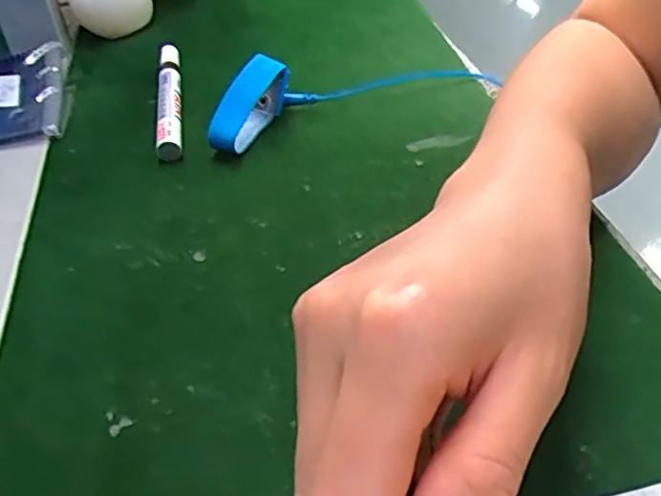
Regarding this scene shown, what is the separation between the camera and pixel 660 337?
0.841ft

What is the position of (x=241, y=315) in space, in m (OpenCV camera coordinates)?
(-0.041, 0.031, 0.282)

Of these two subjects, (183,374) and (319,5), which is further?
(319,5)

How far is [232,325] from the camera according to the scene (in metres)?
0.278

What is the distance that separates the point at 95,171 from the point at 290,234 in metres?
0.137

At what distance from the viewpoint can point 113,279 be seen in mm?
303

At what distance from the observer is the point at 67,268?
1.017ft

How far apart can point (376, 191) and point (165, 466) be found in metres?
0.188

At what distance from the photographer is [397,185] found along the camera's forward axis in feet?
1.155

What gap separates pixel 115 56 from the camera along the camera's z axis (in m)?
0.492

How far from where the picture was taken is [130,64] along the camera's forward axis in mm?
480

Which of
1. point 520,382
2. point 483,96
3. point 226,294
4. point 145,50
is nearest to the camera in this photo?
point 520,382

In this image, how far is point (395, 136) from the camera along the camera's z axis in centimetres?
38.8

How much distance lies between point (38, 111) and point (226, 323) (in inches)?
9.33

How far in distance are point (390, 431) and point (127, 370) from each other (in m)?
0.161

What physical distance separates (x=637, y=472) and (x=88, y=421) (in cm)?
20.5

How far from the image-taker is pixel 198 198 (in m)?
0.348

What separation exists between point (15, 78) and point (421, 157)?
28.9 centimetres

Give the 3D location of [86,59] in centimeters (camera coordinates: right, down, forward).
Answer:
(-18.9, -14.6, 47.9)

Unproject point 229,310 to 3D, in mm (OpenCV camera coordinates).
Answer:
(-46, 29, 284)

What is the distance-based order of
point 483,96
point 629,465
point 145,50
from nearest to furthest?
point 629,465 < point 483,96 < point 145,50

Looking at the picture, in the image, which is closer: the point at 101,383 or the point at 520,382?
the point at 520,382

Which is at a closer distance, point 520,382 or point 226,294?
point 520,382
